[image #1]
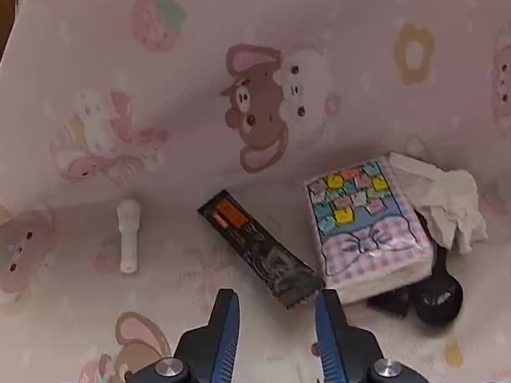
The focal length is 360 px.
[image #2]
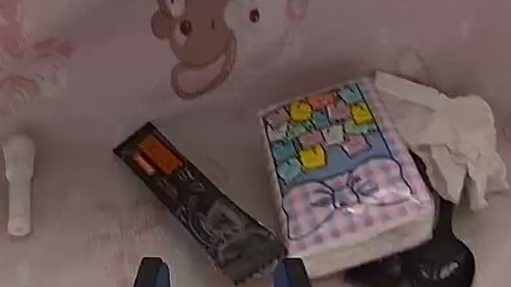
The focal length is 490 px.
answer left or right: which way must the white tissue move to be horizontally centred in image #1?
Left

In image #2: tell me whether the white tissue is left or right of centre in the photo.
Right

